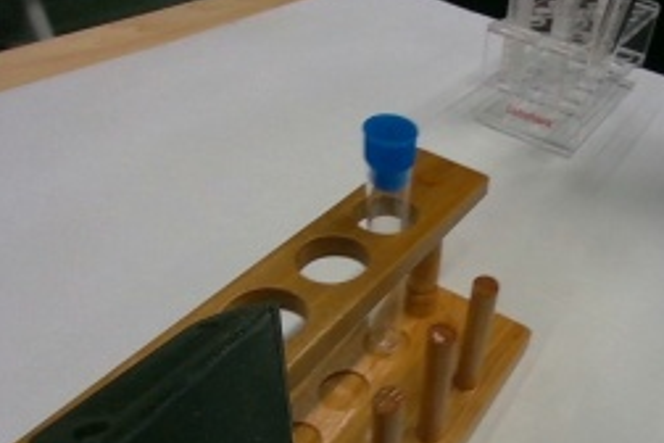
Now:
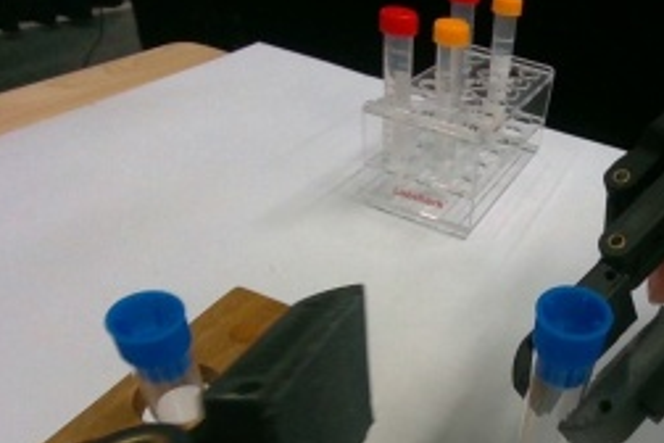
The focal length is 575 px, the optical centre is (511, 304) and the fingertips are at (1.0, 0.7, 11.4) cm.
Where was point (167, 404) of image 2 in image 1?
[378, 222]
